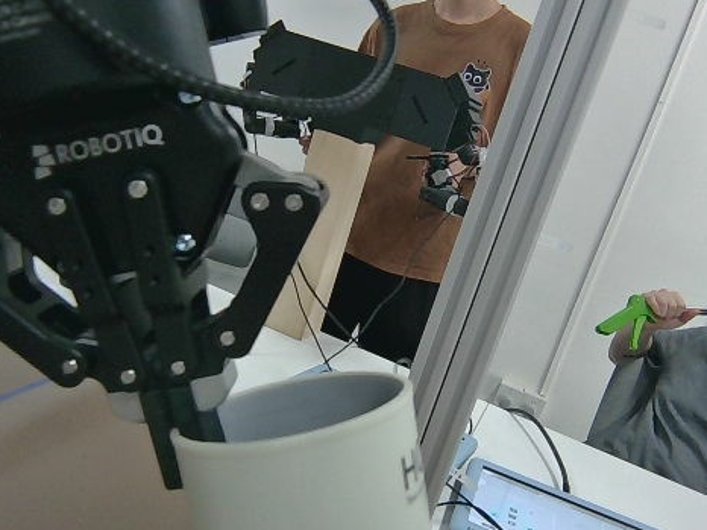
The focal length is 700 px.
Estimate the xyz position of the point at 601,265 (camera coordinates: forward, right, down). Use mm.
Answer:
(2387, 845, 0)

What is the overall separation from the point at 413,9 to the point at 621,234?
1.090 metres

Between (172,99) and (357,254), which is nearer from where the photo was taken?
(172,99)

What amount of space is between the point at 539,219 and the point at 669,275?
1979 mm

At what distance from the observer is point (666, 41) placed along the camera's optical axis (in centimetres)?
223.1

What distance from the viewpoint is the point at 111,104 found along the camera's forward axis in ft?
0.588

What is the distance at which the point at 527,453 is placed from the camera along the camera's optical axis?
3.831 ft

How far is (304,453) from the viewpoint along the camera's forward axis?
0.178m

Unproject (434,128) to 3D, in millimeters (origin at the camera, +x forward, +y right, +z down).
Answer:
(1218, 141, -237)

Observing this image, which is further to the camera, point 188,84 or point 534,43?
point 534,43

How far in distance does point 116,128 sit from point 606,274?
239.3cm

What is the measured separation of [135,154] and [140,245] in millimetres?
25

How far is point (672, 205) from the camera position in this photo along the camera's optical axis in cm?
229.1

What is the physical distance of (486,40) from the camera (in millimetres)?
1686

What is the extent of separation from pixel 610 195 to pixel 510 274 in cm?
193.6

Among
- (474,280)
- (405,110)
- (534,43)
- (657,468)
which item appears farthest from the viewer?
(657,468)

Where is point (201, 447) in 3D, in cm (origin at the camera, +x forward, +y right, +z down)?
(19.0, -4.1, 4.9)

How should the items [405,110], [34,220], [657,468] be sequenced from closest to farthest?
[34,220] → [405,110] → [657,468]

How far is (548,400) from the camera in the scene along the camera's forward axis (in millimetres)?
2511

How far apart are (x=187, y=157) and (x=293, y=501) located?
0.306 ft

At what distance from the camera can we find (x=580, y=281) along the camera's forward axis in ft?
7.936

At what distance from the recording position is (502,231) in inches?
22.56

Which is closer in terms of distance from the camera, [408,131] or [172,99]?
[172,99]
